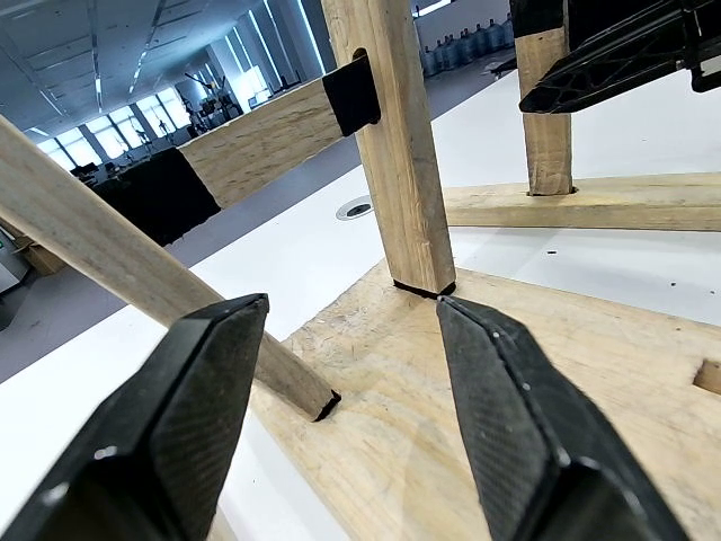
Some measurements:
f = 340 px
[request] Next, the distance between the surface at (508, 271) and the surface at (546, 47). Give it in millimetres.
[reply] Straight line: 128 mm.
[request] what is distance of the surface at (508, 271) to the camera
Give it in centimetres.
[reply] 22.7 cm.
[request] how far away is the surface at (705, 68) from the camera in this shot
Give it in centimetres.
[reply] The depth is 14.4 cm.
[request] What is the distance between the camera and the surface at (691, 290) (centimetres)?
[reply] 16.6 cm, roughly.
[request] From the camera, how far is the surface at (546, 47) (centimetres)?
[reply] Estimated at 19.0 cm.
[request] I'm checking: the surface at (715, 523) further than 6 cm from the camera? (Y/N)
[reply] Y.
